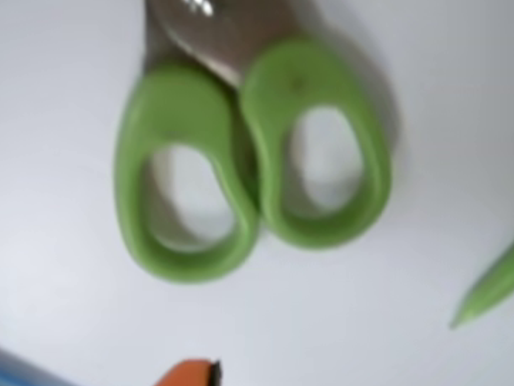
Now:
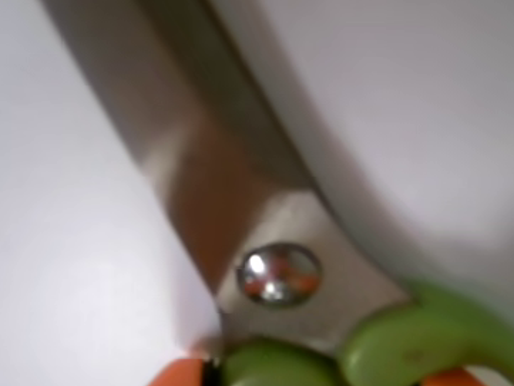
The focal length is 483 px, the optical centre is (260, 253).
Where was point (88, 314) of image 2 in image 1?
[45, 84]
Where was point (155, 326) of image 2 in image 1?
[104, 99]
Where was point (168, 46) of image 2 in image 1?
out of view
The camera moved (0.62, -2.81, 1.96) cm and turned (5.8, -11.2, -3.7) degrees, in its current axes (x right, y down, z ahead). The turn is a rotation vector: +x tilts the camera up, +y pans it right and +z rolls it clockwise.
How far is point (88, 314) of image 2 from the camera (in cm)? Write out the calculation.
Match in image 1: (45, 84)
Lens distortion: small
Corrected for the turn = (45, 84) rotated by (-5.8, 11.2, 3.7) degrees = (163, 136)
Shift in y = 136 - 314 = -178 px
Pixels from centre = 136 - 253 = -117 px
Depth = (focal length · move down - pixels from centre · move ahead) / shift = (483 · (-2.81) - (-117) · 1.96) / (-178) = (-1357.23 - (-229.32)) / (-178) = -1127.91 / (-178) = 6.3 cm
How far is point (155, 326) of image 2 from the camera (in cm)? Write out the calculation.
Match in image 1: (104, 99)
Lens distortion: small
Corrected for the turn = (104, 99) rotated by (-5.8, 11.2, 3.7) degrees = (214, 150)
Shift in y = 150 - 326 = -176 px
Pixels from centre = 150 - 253 = -103 px
Depth = (focal length · move down - pixels from centre · move ahead) / shift = (483 · (-2.81) - (-103) · 1.96) / (-176) = (-1357.23 - (-201.88)) / (-176) = -1155.35 / (-176) = 6.6 cm
